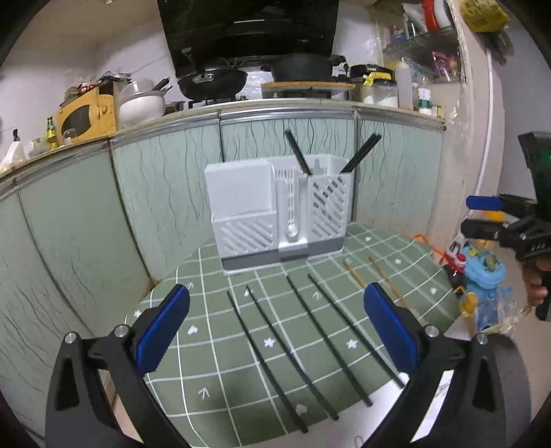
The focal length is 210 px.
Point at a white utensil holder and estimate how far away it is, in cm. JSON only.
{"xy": [297, 213], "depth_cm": 35.1}
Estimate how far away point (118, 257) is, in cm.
64.7
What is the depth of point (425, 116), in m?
0.59
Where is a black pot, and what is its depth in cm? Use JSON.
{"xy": [297, 65], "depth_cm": 69.3}
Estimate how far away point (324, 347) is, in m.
0.23
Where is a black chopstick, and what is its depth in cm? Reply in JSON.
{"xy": [322, 400], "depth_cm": 17.0}
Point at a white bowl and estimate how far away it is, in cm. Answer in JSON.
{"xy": [142, 108], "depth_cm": 53.5}
